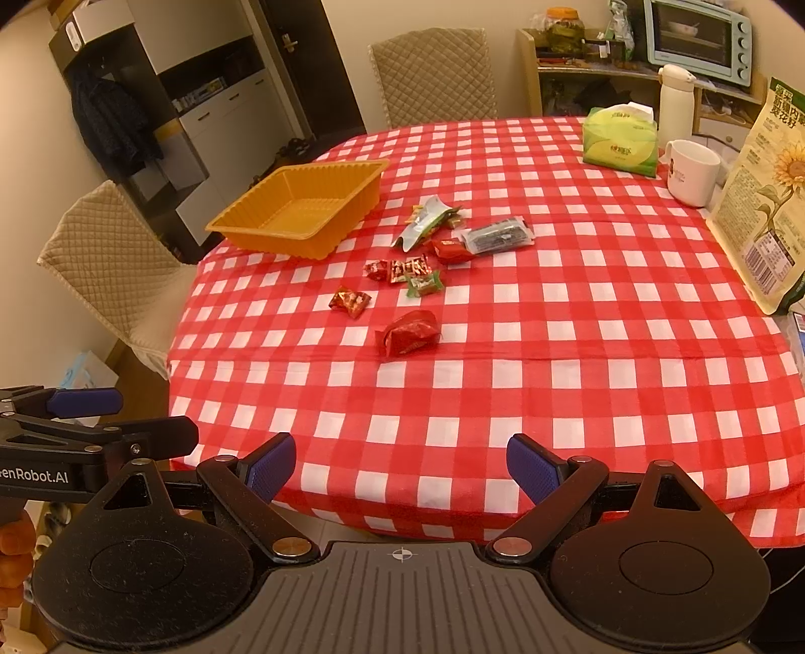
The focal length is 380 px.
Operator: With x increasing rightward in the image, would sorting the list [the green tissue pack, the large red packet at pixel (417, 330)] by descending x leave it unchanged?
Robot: Yes.
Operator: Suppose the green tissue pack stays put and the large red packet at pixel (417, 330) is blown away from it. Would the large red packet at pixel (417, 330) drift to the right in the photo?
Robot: No.
